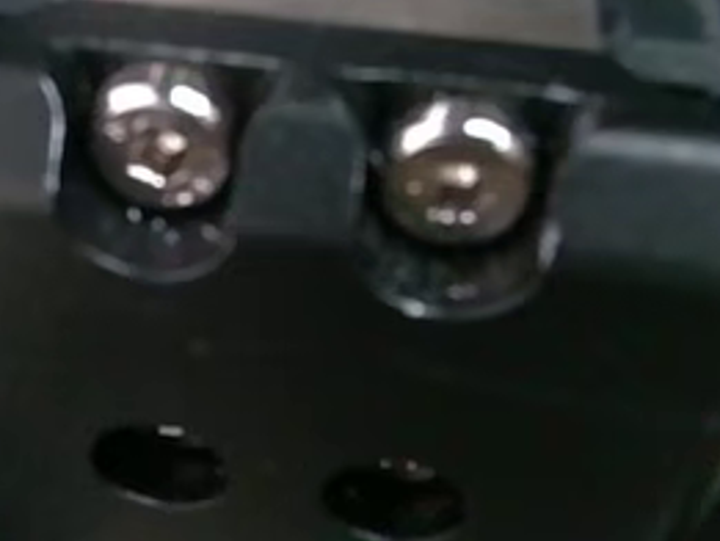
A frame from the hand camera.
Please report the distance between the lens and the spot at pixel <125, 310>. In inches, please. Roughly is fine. About 2 inches.
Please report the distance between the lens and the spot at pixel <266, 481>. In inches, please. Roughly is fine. About 2 inches.
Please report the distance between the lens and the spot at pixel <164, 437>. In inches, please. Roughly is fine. About 2 inches.
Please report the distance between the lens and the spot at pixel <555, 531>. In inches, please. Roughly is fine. About 2 inches.
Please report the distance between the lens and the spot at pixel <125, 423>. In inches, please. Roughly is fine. About 2 inches.
